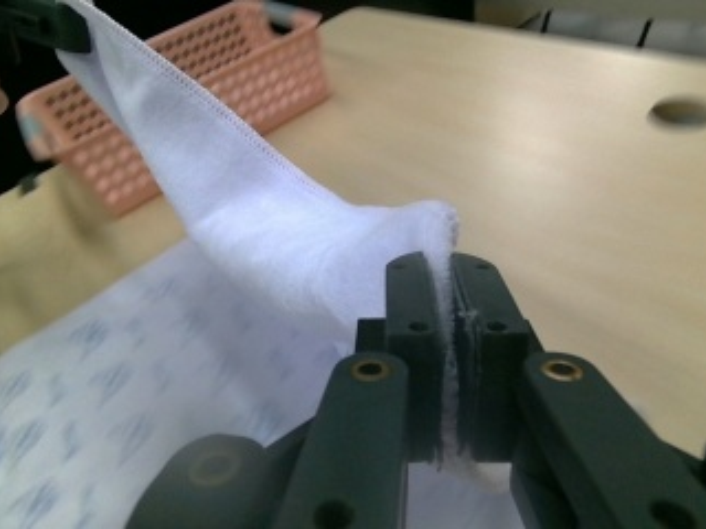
* **viewer distance to pixel (477, 93):** 0.471m
* **depth reading for pixel (612, 175):** 0.338m
* **which farther pixel (643, 294) vs pixel (3, 40):** pixel (3, 40)
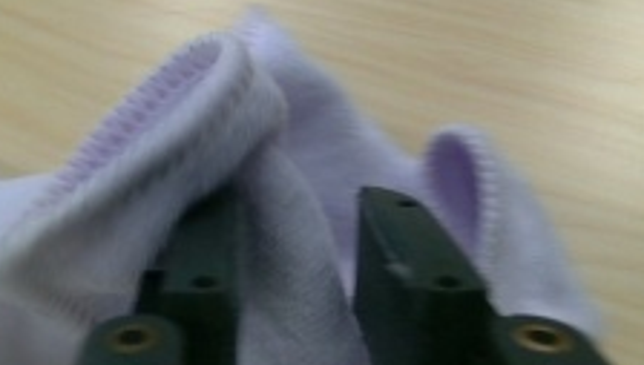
* **viewer distance to pixel (139, 58):** 0.266m
* **depth reading for pixel (104, 87):** 0.254m
* **which farther pixel (616, 150) vs pixel (176, 326):** pixel (616, 150)
